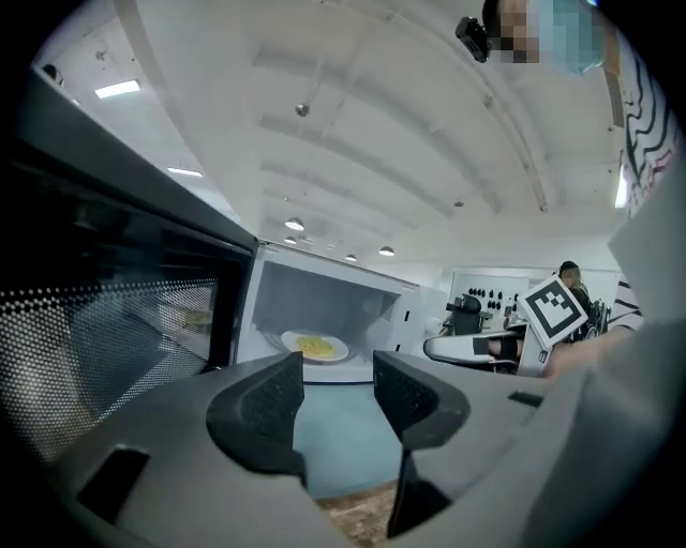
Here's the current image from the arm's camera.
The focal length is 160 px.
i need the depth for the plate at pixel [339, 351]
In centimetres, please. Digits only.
35.3
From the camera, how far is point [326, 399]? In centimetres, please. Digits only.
25.3
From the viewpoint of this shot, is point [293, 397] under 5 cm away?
Nope.
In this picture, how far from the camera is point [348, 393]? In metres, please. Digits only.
0.285
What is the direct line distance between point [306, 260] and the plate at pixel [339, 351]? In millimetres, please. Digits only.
228
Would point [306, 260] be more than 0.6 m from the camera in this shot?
Nope.
